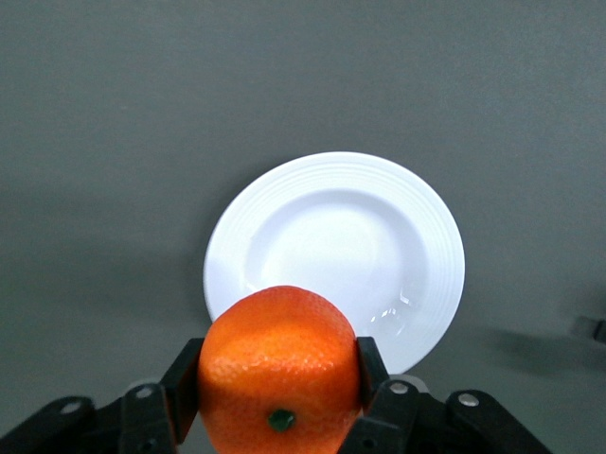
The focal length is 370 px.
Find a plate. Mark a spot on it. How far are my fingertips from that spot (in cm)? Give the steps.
Where the fingertips would meet: pixel (282, 369), depth ≈ 16.4 cm
Plate: pixel (344, 226), depth ≈ 32.0 cm
Ahead = object depth - fingertip depth = 32.0 - 16.4 = 15.6 cm
Right of the fingertips ≈ 4.4 cm
Down from the fingertips ≈ -6.6 cm
Straight-line distance = √(ahead² + right² + down²) = √(15.6² + 4.4² + (-6.6)²) = 17.5 cm
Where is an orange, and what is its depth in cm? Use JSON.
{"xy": [278, 374], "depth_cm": 12.8}
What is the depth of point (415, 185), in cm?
28.6
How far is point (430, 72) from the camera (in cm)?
29.8
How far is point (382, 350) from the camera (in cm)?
33.2
